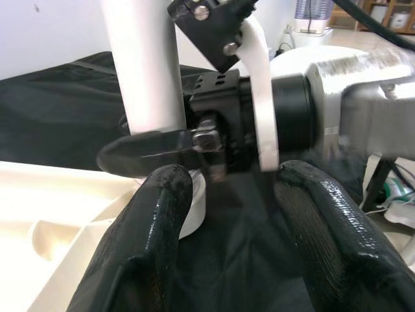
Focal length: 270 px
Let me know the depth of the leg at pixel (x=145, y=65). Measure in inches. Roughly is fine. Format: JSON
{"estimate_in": 5}
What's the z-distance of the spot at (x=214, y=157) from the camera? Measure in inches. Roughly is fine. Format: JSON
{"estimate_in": 5}
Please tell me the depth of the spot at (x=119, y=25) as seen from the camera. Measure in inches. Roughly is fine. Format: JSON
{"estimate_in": 5}
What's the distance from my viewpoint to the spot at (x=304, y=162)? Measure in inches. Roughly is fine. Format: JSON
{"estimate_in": 4}
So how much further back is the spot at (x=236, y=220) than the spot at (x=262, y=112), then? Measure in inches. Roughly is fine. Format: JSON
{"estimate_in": 3}
